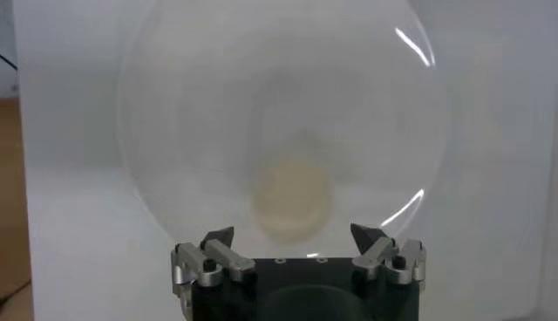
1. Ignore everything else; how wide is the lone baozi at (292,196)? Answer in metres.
0.081 metres
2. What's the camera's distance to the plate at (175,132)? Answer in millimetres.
261 millimetres
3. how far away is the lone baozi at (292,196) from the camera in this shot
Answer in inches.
11.5 inches
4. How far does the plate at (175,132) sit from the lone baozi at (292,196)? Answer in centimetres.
12.8 centimetres
